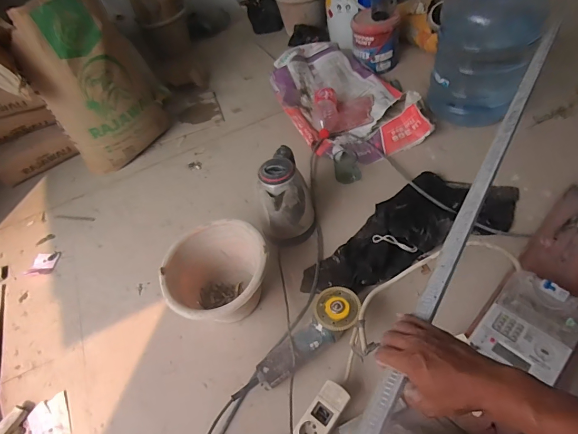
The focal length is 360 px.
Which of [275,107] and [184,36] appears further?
[184,36]

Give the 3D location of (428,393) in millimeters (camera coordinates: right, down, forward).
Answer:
(153, 196, 408)

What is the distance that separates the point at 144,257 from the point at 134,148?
45.1 cm

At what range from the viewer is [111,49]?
108.9 centimetres

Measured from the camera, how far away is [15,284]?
1.039m

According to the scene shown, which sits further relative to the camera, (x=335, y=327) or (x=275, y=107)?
(x=275, y=107)

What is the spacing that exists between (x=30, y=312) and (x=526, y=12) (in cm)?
156.3

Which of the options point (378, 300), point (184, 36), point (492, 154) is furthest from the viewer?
point (184, 36)

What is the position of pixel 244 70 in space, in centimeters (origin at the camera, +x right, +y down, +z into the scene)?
(-20.2, -65.0, 161.5)

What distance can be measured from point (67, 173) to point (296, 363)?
44.85 inches

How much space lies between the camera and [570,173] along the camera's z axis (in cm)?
100.7

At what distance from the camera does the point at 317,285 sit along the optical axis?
3.023ft

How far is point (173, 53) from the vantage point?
175.2 centimetres

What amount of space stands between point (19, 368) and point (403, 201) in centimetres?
108.8

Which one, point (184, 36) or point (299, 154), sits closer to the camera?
point (299, 154)

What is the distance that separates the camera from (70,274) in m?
1.038

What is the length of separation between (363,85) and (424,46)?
1.130 ft

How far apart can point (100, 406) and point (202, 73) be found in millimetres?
1383

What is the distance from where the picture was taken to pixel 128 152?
1.279 metres

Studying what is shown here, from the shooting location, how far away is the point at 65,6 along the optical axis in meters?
0.953

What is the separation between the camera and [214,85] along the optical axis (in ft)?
5.199

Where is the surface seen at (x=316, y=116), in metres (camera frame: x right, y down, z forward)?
(0.095, -0.352, 1.283)

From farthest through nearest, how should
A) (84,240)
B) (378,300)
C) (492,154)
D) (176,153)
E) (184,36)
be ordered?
(184,36) > (176,153) > (84,240) > (378,300) > (492,154)
